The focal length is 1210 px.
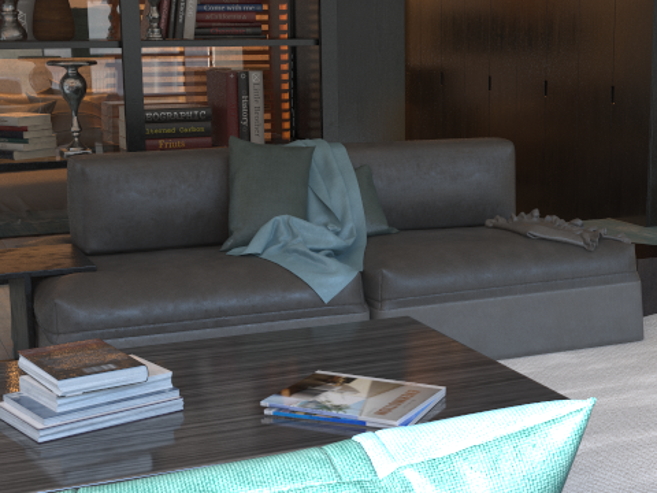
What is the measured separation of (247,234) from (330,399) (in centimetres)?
151

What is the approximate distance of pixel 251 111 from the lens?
233 inches

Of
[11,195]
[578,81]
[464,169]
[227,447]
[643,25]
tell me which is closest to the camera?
[227,447]

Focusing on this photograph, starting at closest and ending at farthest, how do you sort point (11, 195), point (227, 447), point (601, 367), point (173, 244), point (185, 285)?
point (227, 447) → point (185, 285) → point (601, 367) → point (173, 244) → point (11, 195)

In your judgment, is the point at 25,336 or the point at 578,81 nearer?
the point at 25,336

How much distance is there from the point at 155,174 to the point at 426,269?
3.20ft

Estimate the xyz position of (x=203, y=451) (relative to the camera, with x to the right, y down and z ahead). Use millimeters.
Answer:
(-240, 395, 2355)

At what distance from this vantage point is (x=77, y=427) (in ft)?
8.09

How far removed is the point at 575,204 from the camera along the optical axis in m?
7.30

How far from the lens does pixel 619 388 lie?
3709 mm

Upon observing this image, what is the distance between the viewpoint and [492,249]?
13.3ft

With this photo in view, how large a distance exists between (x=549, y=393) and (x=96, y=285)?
1534mm

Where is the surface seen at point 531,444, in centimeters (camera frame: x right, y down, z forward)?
(16, 16, 94)

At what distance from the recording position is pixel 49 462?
7.61ft

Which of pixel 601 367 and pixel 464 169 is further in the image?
pixel 464 169

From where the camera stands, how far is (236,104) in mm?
5886

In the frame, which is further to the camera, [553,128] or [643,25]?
[553,128]

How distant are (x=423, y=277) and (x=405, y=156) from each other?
2.29 ft

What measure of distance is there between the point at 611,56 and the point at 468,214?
8.87ft

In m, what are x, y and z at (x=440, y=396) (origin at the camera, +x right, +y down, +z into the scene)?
(0.24, 0.33, 2.62)

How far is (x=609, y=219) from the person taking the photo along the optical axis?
6.91m

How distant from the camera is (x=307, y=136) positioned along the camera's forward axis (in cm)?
625

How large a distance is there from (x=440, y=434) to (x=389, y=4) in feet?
16.5
